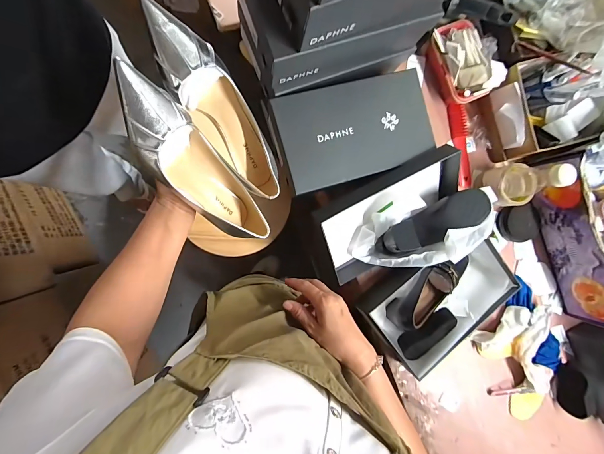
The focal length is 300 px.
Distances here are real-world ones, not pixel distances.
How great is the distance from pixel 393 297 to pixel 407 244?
0.17 m

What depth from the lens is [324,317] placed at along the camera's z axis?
405 millimetres

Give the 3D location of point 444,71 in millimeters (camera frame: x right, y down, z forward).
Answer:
(306, -333, 647)

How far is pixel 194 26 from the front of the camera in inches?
46.71

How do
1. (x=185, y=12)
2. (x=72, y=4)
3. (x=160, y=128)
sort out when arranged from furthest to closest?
(x=185, y=12)
(x=72, y=4)
(x=160, y=128)

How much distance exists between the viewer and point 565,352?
754mm

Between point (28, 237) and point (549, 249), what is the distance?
1.37m

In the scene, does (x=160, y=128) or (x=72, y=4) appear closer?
(x=160, y=128)

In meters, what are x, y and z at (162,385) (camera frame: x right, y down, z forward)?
(-0.099, 0.113, 0.215)

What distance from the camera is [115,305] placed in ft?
1.15

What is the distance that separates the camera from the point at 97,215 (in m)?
1.21

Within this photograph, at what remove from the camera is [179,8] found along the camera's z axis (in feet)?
3.82

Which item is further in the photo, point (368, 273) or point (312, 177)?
point (368, 273)

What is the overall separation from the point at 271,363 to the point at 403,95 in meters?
0.54

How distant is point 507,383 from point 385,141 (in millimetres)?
655

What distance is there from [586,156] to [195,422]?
77.6cm

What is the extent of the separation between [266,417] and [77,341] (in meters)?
0.18

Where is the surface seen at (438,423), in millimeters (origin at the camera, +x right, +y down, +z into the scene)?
(314, 449, 692)

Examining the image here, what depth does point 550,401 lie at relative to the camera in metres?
0.75

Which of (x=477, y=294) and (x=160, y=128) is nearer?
(x=160, y=128)

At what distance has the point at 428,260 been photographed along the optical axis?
584mm

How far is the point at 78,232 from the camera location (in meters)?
1.12

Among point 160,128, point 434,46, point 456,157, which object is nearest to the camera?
point 160,128
